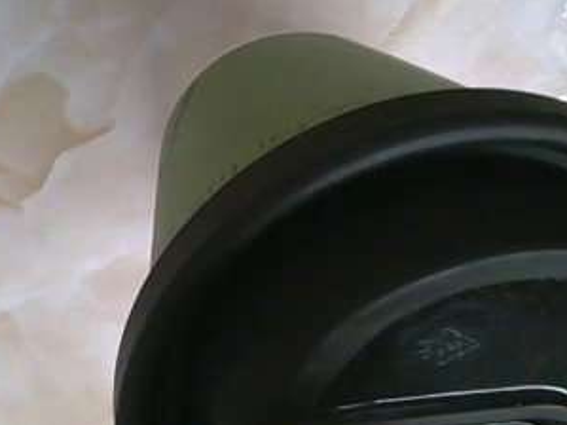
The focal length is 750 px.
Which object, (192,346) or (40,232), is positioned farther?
(40,232)

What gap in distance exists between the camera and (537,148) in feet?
0.29

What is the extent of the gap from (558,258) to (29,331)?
0.18m

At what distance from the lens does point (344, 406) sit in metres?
0.09

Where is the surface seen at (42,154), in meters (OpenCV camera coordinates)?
(-0.067, -0.016, 0.203)

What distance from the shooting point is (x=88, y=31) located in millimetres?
194

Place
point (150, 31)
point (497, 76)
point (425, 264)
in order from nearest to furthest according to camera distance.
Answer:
point (425, 264) < point (150, 31) < point (497, 76)

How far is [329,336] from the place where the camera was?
7.6cm

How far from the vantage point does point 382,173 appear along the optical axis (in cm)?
8.5

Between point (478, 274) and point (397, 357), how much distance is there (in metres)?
0.01

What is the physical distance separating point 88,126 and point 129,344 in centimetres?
12.5

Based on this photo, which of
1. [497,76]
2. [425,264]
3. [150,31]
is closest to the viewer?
[425,264]

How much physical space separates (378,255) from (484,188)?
0.02 meters

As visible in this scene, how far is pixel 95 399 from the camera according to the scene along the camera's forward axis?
0.23m

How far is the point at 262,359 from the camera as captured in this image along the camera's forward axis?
79mm

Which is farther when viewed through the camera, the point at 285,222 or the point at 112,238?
the point at 112,238

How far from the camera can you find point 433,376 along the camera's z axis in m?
0.09

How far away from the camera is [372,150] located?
0.08 metres

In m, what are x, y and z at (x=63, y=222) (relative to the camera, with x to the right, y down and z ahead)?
(-0.063, 0.003, 0.210)

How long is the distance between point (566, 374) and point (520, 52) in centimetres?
14.5

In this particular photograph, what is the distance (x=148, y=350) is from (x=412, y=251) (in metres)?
0.03

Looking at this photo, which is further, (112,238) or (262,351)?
(112,238)

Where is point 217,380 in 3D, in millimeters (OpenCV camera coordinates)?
(-8, 19, 85)
